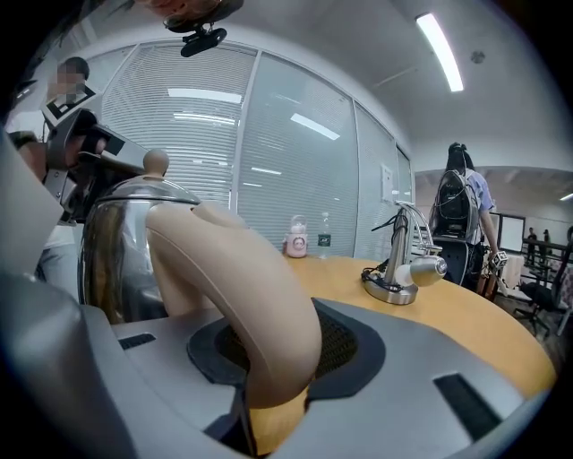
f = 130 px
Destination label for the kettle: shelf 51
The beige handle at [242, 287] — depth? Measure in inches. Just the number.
2.2
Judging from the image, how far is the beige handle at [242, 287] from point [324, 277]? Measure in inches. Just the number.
16.2
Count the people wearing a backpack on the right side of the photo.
There is one person wearing a backpack.
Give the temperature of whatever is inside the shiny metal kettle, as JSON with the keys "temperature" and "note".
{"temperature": null, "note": "The photo can't show how hot or cold the kettle's contents are."}
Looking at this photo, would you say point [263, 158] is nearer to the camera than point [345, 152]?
yes
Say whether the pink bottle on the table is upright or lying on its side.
It is upright.
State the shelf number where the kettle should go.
Shelf 51
